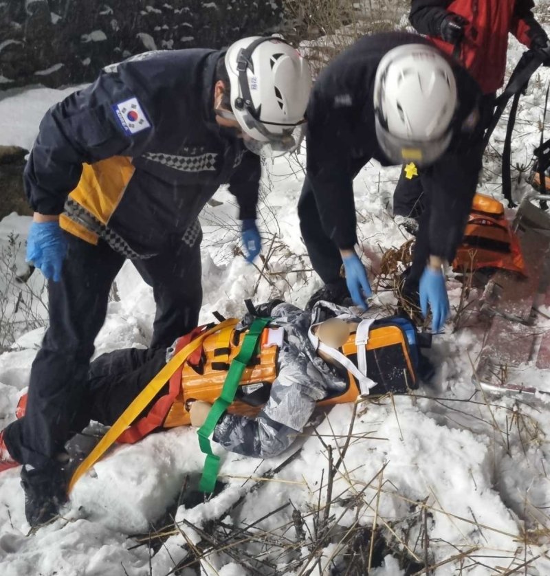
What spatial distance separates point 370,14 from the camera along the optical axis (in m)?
5.34

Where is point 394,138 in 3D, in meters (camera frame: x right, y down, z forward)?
(0.39, -0.49, 1.58)

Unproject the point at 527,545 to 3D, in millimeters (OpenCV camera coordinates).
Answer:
(795, 810, 1519)

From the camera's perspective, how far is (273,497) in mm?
1894

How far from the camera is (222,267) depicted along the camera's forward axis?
337 centimetres

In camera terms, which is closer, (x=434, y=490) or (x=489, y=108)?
(x=434, y=490)

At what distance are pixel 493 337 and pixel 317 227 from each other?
1.01 m

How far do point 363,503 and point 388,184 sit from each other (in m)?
2.70

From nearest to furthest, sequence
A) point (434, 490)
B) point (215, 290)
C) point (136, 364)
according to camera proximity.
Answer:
point (434, 490) < point (136, 364) < point (215, 290)

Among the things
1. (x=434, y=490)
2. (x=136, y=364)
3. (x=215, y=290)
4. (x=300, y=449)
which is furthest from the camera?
(x=215, y=290)

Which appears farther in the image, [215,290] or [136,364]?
[215,290]

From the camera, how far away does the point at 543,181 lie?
3.00 m

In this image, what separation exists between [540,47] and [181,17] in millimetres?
5475

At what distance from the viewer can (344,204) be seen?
6.68 ft

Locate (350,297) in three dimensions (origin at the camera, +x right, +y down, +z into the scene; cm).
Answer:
(42, 5, 271)

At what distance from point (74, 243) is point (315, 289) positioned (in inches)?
61.3

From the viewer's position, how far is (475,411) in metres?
2.03

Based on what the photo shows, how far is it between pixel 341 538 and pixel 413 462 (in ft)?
1.26

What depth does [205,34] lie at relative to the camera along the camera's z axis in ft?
22.8

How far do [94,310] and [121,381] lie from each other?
504 millimetres

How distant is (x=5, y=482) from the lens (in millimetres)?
2143

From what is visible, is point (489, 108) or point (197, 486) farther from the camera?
point (489, 108)

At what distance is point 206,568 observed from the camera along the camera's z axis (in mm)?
1648
